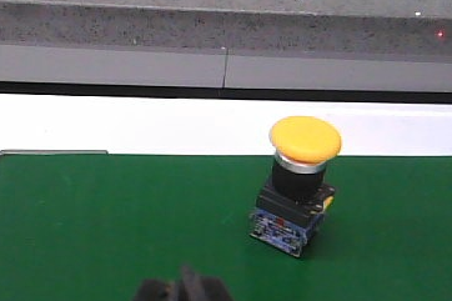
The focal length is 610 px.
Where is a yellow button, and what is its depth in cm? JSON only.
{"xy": [309, 140], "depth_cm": 31.1}
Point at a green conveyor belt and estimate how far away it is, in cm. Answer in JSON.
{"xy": [428, 240], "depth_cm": 37.2}
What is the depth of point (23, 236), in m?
0.360
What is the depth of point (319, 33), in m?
0.565
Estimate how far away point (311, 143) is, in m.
0.309
